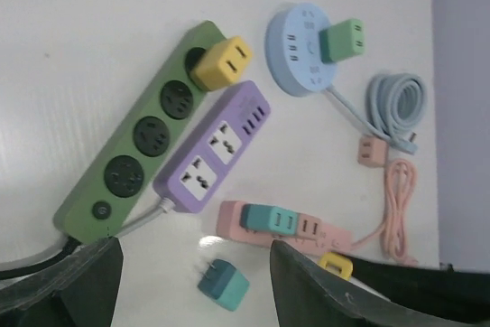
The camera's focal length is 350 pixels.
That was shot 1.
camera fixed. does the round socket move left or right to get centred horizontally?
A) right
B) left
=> A
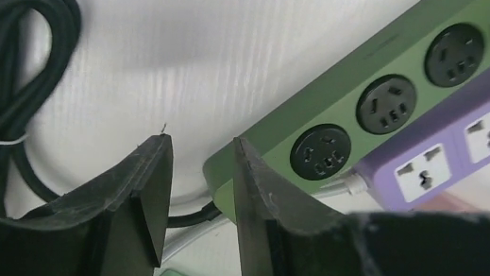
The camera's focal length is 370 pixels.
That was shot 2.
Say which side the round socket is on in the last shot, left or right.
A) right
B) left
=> A
